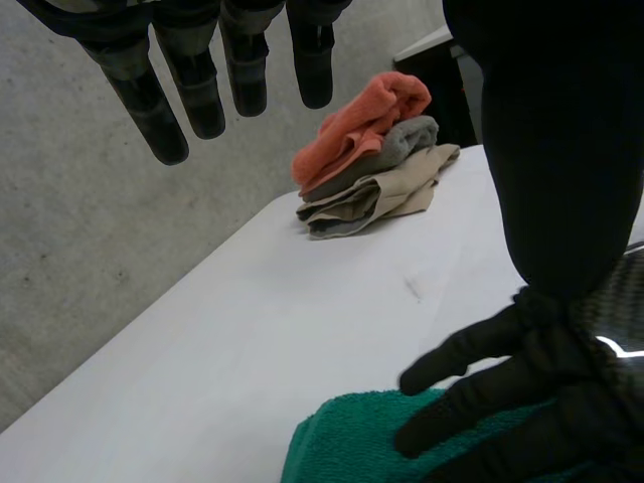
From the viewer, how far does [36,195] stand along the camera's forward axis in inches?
23.21

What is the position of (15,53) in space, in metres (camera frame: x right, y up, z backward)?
(-0.459, 0.286, -0.586)

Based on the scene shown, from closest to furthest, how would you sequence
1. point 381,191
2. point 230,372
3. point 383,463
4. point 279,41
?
point 383,463 → point 230,372 → point 381,191 → point 279,41

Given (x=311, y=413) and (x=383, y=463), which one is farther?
(x=311, y=413)

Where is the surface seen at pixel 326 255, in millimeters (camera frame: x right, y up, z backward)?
(5, -15, -574)

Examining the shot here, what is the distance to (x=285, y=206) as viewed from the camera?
0.888 meters

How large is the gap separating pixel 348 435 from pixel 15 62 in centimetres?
70.3

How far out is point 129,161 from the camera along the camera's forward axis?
70.9 centimetres

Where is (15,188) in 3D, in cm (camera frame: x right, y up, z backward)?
(-44.7, 8.2, -56.9)

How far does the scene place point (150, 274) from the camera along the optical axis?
72.2 cm

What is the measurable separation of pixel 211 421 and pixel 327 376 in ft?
0.383

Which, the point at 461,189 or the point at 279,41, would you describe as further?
the point at 279,41

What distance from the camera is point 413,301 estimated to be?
0.396m

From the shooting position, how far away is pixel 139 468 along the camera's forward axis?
34.9cm

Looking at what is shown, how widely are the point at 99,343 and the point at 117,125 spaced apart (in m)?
0.378

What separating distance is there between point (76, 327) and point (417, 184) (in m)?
0.569

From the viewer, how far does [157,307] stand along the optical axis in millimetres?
690

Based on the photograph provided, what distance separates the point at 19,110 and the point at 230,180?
0.399 meters

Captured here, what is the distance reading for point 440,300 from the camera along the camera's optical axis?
38.1cm

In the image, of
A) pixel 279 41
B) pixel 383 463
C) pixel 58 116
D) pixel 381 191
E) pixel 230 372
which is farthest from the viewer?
pixel 279 41

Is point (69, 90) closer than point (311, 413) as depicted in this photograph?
No

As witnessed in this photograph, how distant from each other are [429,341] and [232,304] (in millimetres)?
312

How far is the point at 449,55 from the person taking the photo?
1705 mm
